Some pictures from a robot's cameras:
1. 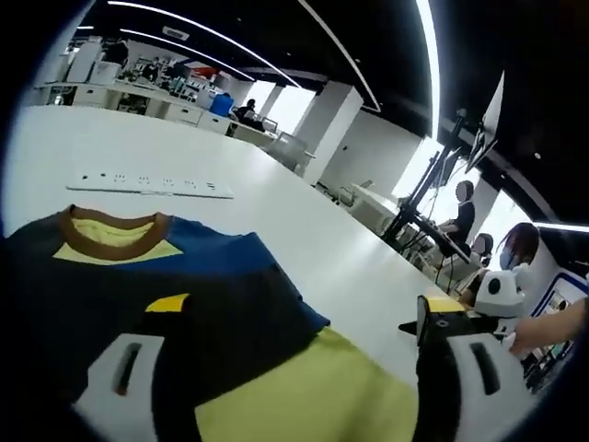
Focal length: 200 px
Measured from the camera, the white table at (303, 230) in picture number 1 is 36.6 centimetres away.
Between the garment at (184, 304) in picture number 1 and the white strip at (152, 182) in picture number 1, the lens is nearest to the garment.
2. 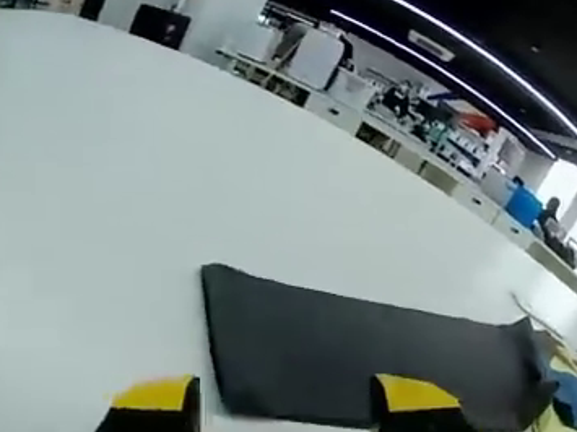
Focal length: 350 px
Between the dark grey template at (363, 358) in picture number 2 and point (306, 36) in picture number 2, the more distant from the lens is point (306, 36) in picture number 2.
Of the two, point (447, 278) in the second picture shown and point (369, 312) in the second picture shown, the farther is point (447, 278) in the second picture shown.
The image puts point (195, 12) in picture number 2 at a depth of 205.7 centimetres.
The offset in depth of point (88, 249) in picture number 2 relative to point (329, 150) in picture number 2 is -49.1 centimetres.
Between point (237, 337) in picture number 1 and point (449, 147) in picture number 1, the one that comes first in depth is point (237, 337) in picture number 1.
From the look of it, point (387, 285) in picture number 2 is 29.4 centimetres from the camera.
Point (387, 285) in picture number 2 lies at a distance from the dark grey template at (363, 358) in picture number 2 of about 11.1 centimetres.
